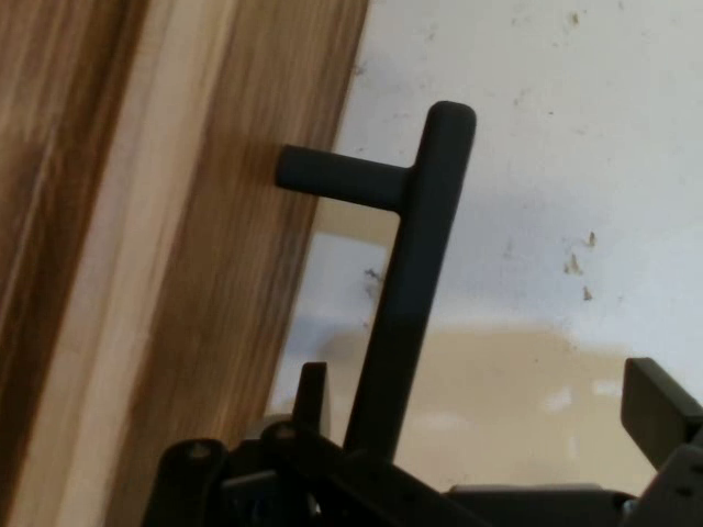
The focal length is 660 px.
Question: How far is pixel [92, 385] from me, looking through this camera?
A. 15.2 centimeters
B. 31.6 centimeters
Answer: A

Question: Which has the larger distance to the camera, the handle @ [412, 286] or pixel [82, 469]?
A. the handle @ [412, 286]
B. pixel [82, 469]
Answer: A

Question: Report the depth value at pixel [133, 25].
A. 15.2 centimeters
B. 28.0 centimeters
Answer: A

Question: What is the depth value of pixel [38, 234]?
A. 7.3 centimeters
B. 28.3 centimeters
C. 14.3 centimeters
Answer: C

Question: please estimate depth for pixel [361, 360]
A. 26.4 centimeters
B. 54.9 centimeters
Answer: A

Question: What's the z-distance of pixel [325, 338] from the camera?
A. 12.7 centimeters
B. 26.7 centimeters
C. 8.8 centimeters
D. 18.5 centimeters
Answer: B

Question: Give the 3D distance separating the handle @ [412, 286] and pixel [325, 338].
A. 16.3 centimeters
B. 29.9 centimeters
C. 8.8 centimeters
D. 55.1 centimeters
Answer: C

Question: dist pixel [133, 25] to pixel [38, 234]?
A. 5.2 centimeters
B. 3.5 centimeters
Answer: A

